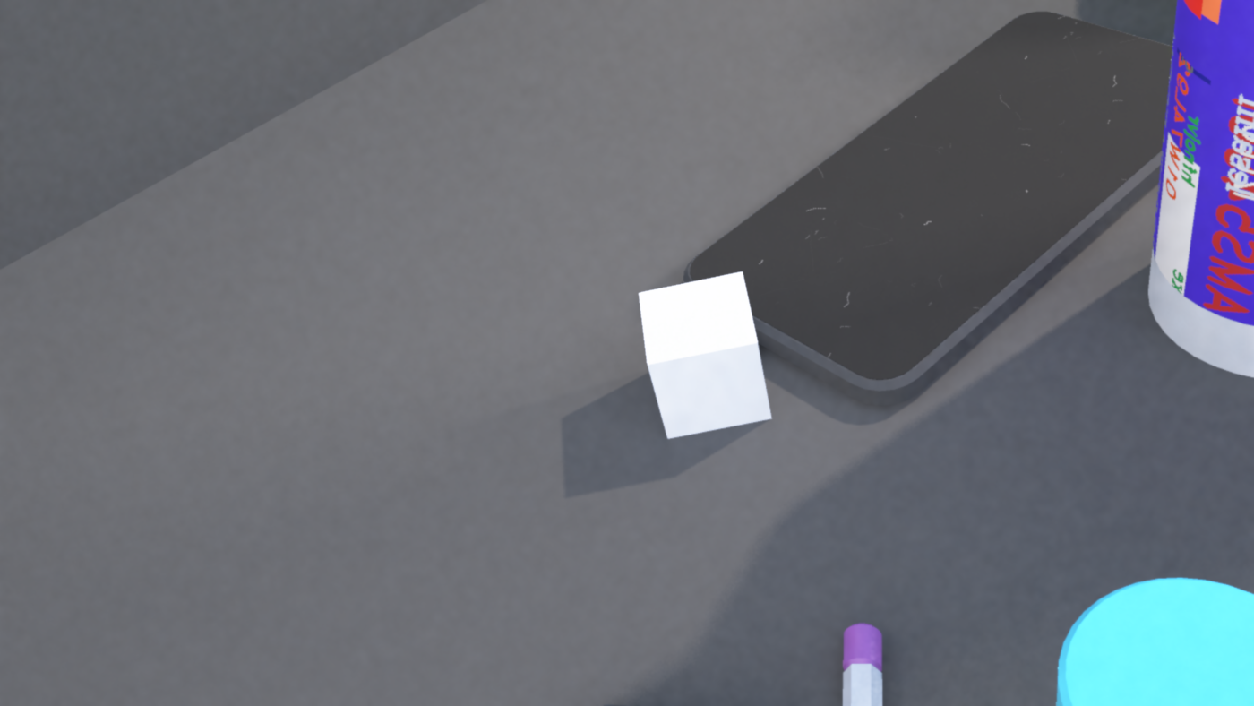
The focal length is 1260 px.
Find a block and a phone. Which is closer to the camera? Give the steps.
Block: pixel (704, 356), depth ~ 28.1 cm
Phone: pixel (951, 205), depth ~ 32.5 cm
Comparison: 28.1 < 32.5
Closer: block
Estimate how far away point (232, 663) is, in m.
0.276
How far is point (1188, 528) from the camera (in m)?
0.251
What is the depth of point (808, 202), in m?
0.338
